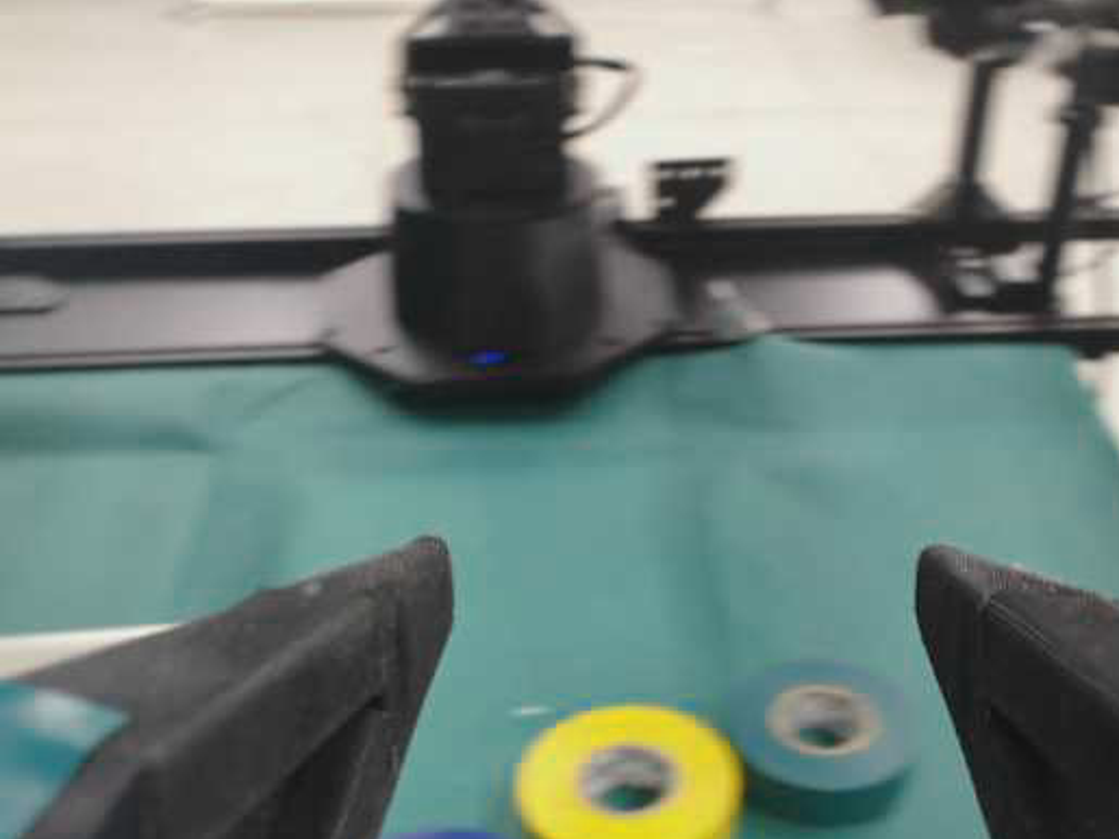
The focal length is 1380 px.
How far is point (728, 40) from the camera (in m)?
3.986
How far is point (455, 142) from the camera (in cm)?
74.7
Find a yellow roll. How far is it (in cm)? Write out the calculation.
Location: (624, 792)
Edges: (516, 803), (737, 803)
Span in pixels = 737 − 516 = 221 px
Real span ≈ 7.6 cm
Distance from the camera = focal length × real span ÷ span in pixels = 1380 × 7.6 ÷ 221 = 47.5 cm
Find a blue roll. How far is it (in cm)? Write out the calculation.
Location: (822, 731)
Edges: (733, 742), (913, 742)
Span in pixels = 913 − 733 = 180 px
Real span ≈ 6.6 cm
Distance from the camera = focal length × real span ÷ span in pixels = 1380 × 6.6 ÷ 180 = 50.6 cm
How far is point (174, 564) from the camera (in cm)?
63.6
